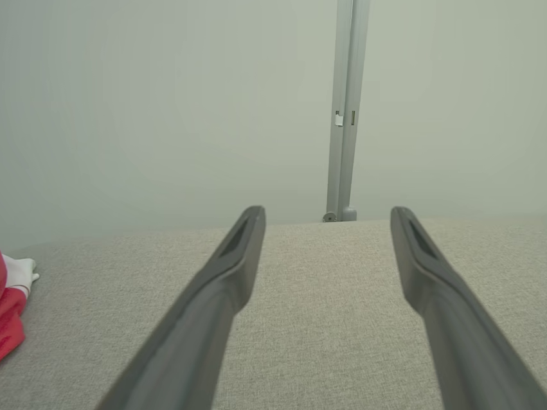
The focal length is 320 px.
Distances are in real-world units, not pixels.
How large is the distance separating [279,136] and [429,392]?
0.613 meters

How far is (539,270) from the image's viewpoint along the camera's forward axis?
1.170ft

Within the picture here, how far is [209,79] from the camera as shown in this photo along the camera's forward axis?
69.0 centimetres

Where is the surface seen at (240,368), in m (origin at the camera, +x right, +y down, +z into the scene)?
(-0.026, 0.133, 0.263)

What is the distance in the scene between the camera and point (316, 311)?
313 mm

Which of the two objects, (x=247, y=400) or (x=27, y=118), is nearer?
(x=247, y=400)

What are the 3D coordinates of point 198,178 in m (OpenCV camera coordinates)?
(-0.174, -0.064, 0.776)

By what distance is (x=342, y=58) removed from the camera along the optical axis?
0.688m

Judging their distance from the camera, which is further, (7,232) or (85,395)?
(7,232)

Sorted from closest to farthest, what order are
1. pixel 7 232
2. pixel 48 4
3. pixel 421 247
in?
pixel 421 247, pixel 48 4, pixel 7 232

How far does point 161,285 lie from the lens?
0.368m

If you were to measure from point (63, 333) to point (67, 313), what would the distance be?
0.029 m

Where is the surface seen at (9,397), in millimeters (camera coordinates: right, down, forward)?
(-198, 146, 256)

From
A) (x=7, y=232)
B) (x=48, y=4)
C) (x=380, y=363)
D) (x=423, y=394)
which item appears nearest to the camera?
(x=423, y=394)

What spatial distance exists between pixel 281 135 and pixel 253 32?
0.732ft

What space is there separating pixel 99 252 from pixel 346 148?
570mm

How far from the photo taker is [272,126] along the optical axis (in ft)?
2.418

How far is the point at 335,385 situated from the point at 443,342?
0.212 m

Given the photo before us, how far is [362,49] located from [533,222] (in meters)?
0.505

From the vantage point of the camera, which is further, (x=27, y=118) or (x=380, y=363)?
(x=27, y=118)

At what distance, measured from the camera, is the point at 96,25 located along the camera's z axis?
2.095 ft

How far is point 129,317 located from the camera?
32.5cm

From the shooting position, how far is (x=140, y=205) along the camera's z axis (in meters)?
0.794
